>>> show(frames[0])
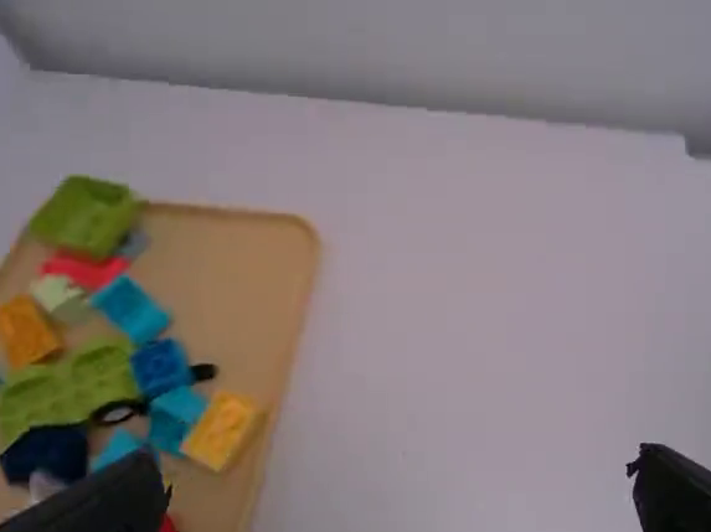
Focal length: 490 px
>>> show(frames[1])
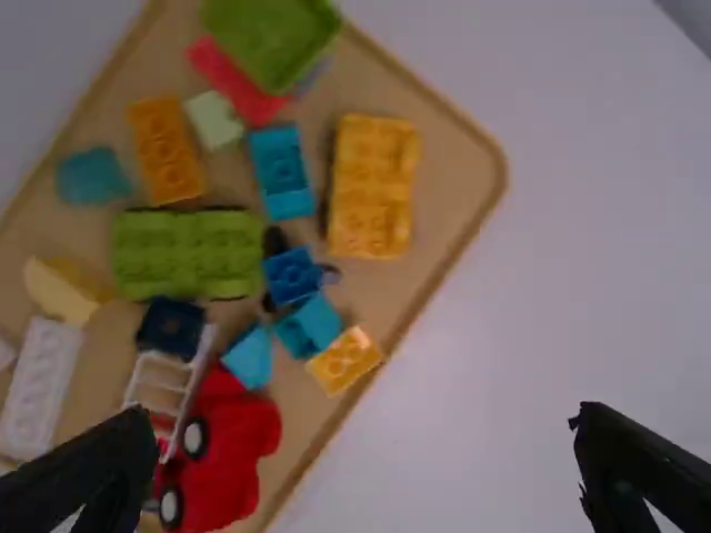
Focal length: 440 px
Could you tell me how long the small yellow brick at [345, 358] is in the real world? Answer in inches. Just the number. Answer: 1.9
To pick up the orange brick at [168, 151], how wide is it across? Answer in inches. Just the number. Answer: 1.4
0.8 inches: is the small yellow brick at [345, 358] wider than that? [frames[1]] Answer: yes
